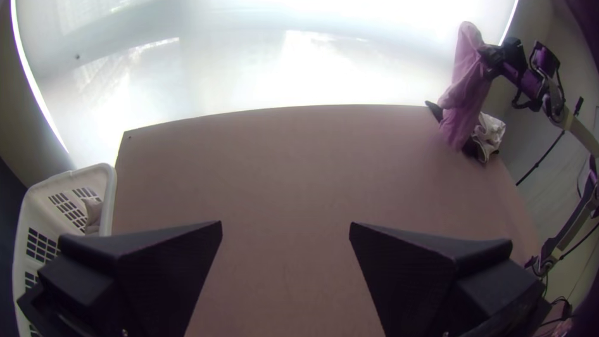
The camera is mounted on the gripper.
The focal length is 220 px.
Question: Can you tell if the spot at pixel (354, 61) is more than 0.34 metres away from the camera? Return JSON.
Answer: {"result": true}

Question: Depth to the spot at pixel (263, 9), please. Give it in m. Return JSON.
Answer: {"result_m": 0.406}

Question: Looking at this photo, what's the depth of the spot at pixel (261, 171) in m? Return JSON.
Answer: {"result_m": 0.378}

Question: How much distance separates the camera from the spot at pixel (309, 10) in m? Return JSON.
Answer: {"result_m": 0.434}

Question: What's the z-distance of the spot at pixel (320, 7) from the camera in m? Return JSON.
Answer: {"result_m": 0.431}

